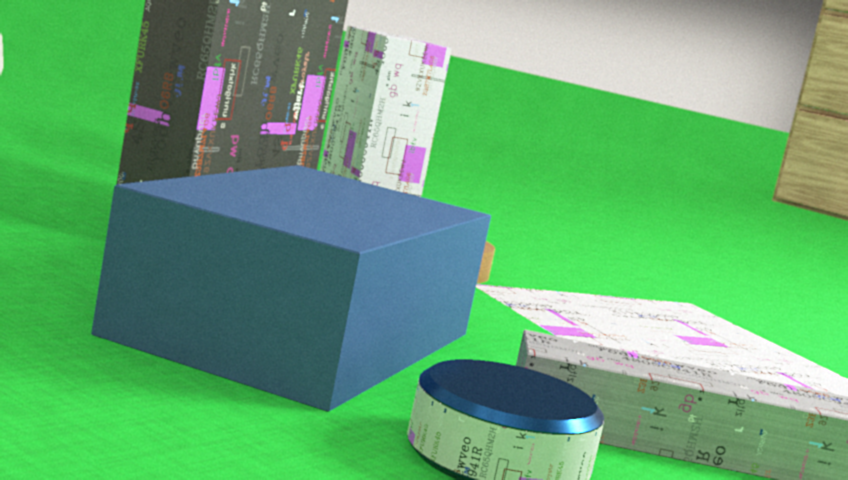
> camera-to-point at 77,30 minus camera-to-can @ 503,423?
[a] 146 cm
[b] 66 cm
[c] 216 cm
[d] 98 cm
[c]
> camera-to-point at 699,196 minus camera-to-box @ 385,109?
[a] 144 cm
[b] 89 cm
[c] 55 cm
[b]
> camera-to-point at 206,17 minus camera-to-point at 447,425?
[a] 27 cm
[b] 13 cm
[a]
